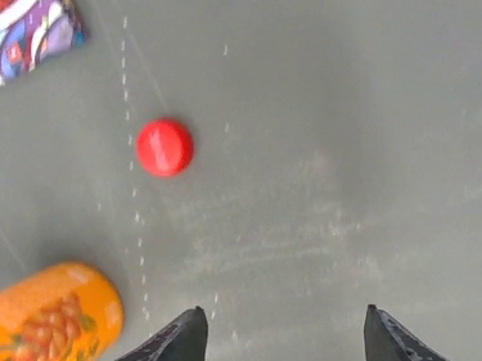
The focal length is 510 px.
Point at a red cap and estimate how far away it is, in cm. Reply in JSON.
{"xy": [165, 141], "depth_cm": 26.9}
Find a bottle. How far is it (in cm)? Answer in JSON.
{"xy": [28, 338], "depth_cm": 24.8}
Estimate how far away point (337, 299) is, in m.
0.285
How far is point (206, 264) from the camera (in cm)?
29.8
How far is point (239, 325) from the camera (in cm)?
30.5
